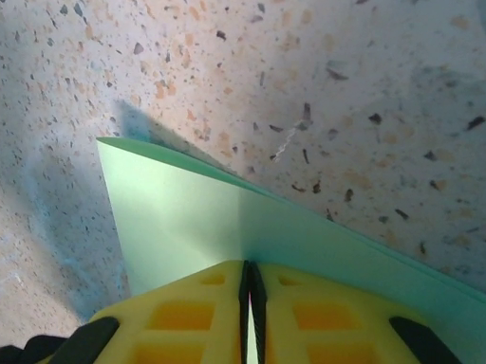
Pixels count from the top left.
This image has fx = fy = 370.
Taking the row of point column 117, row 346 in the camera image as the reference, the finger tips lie above it.
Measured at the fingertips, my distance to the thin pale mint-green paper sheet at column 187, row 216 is 2.3cm.
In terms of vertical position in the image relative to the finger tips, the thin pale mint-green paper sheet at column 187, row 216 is further up.
